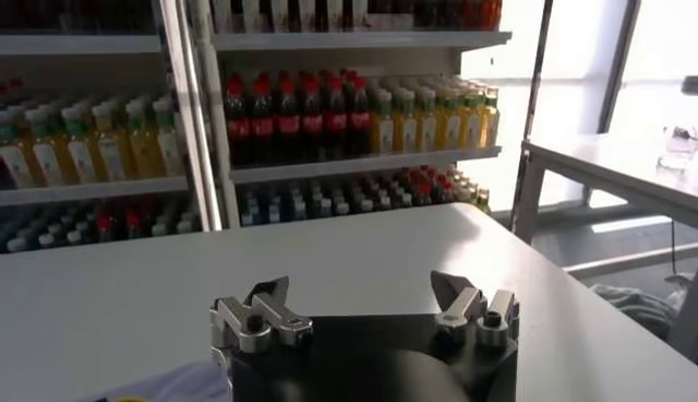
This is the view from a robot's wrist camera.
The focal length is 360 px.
point (237, 186) distance to camera (meters): 1.227
camera range gap point (490, 133) over point (117, 37) (meters): 0.341
depth at point (84, 200) (meters): 1.155
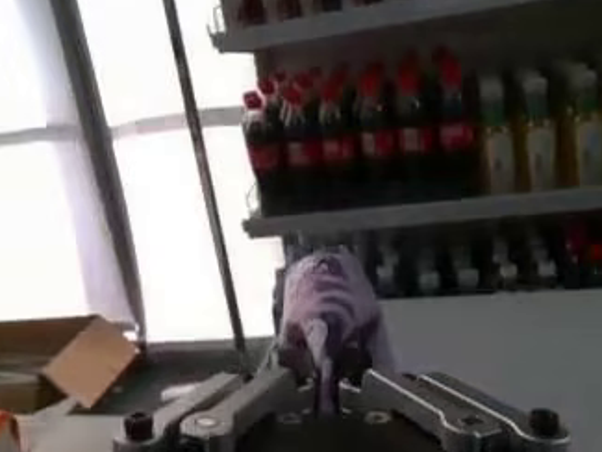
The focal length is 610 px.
point (312, 141) distance to camera (meters): 1.129
camera range gap point (410, 291) over point (601, 117) (meters): 0.177
depth at point (176, 193) (meters): 1.947
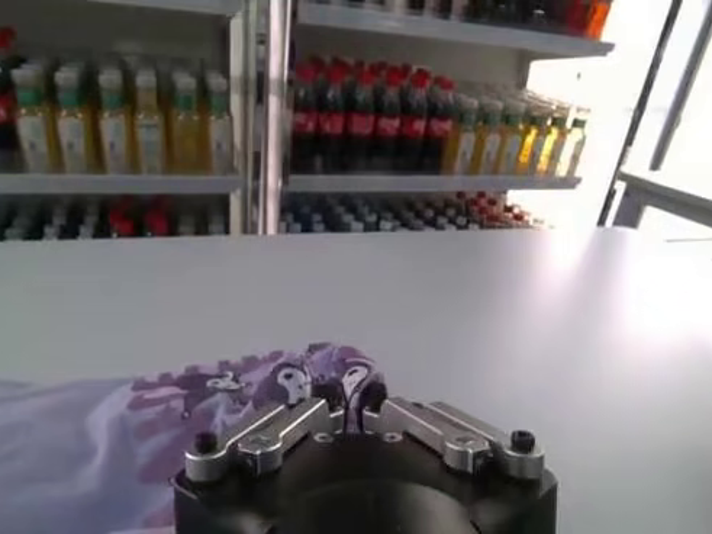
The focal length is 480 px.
point (428, 324) distance to camera (meters): 0.447
camera range gap point (202, 187) over point (615, 427) (meters): 0.673
depth at point (18, 44) (meters): 1.062
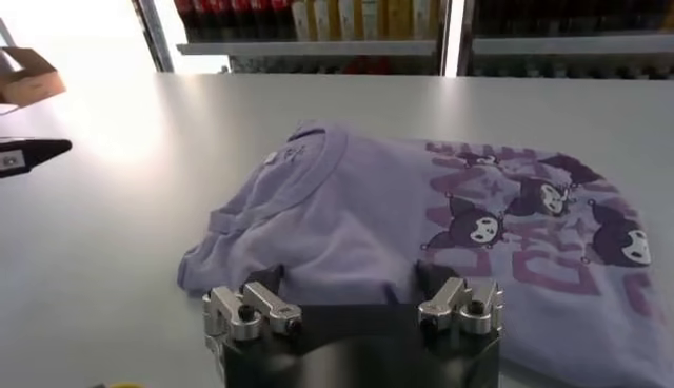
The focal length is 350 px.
point (143, 171) distance to camera (meters): 0.363
camera range gap point (462, 108) over point (637, 249) (meters): 0.222
depth at point (143, 226) (meters): 0.293
